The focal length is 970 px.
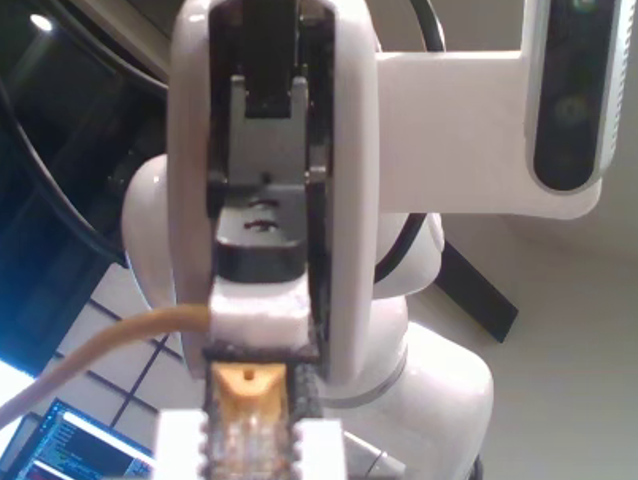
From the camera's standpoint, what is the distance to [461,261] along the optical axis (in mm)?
3614

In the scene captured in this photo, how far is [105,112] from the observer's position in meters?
3.47

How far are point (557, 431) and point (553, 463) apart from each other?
0.375 feet

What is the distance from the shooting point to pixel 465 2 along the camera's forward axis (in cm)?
264.1

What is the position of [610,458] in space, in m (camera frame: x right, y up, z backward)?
(0.898, -0.674, -3.078)

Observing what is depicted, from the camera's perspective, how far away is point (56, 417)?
2767 millimetres

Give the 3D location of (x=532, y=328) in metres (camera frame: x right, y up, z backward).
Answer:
(0.775, -0.320, -3.585)

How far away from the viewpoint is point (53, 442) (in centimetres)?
275.8

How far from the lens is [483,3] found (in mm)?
2603

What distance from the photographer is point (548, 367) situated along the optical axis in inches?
135.54

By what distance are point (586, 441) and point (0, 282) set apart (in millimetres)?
2002

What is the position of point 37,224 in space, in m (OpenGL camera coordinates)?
(-0.982, 0.052, -3.336)

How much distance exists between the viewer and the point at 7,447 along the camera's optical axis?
264.9cm

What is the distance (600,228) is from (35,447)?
1.96 m

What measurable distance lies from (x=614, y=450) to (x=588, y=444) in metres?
0.10

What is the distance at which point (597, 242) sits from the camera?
3.44 meters
